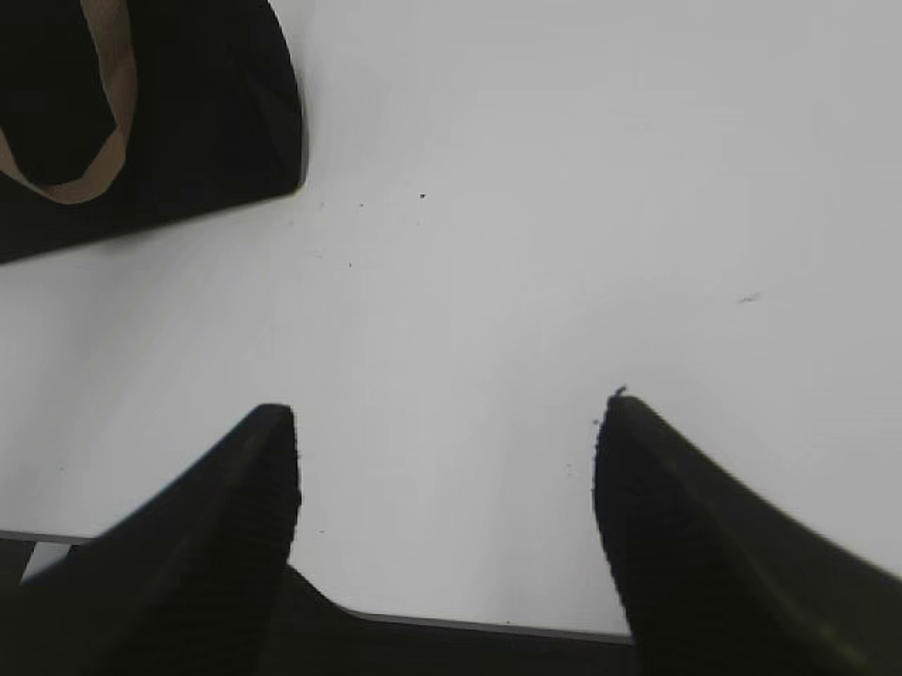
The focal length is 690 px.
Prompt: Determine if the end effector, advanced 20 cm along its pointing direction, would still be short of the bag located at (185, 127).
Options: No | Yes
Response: Yes

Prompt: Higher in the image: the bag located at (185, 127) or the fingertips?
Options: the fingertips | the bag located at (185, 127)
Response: the bag located at (185, 127)

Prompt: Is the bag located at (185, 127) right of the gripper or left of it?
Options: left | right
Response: left

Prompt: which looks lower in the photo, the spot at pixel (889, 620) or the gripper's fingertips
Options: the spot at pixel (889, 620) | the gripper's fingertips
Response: the spot at pixel (889, 620)

